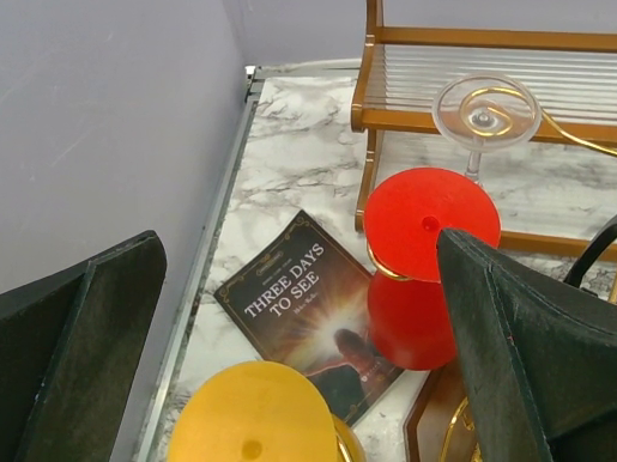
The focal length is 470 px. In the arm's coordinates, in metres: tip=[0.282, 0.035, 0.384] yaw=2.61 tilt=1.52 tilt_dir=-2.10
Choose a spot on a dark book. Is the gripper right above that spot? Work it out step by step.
Dark book: at (313, 311)
Spot straight below the gripper: (366, 430)
Error right in the image ≈ -0.050 m
Error up in the image ≈ 0.117 m
Image right, in the arm's axes = (cos(yaw), sin(yaw)) = (cos(2.61), sin(2.61)) = (-0.862, 0.507)
Image up, in the arm's axes = (-sin(yaw), cos(yaw)) = (-0.507, -0.862)
Move = error right × image right + error up × image up = -0.050 × (-0.862, 0.507) + 0.117 × (-0.507, -0.862) = (-0.016, -0.126) m
New position = tip + move = (0.282, 0.035) + (-0.016, -0.126) = (0.266, -0.091) m
Length of the move = √((-0.016)² + (-0.126)²) = 0.127 m
Lined up (within 0.02 m)? 0.127 ≥ 0.02, so no
